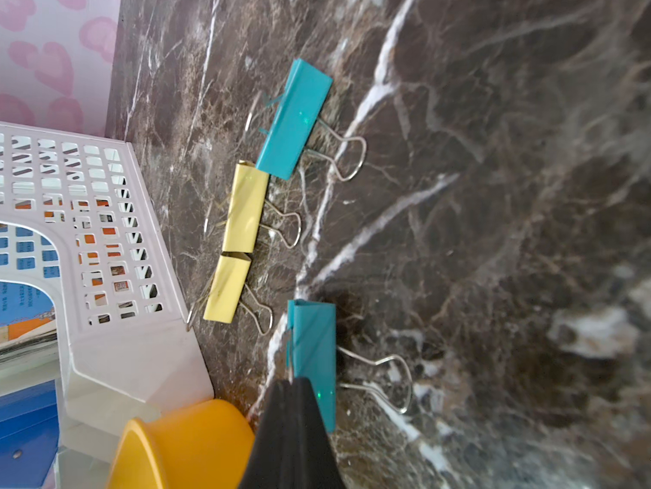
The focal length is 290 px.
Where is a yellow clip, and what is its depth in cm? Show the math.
Pixel: (250, 179)
Opposite edges: (237, 252), (253, 165)
Size in pixels = sqrt((253 - 237)^2 + (252 - 165)^2) = 88 px
Real size: about 5.1 cm
Depth = focal length * real size / size in pixels = 290 * 5.1 / 88 = 16.8 cm
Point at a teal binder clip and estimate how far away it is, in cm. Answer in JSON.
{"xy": [310, 319], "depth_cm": 13.1}
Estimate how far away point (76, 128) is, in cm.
50.6
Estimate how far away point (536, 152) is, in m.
0.087
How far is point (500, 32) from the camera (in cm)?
9.2
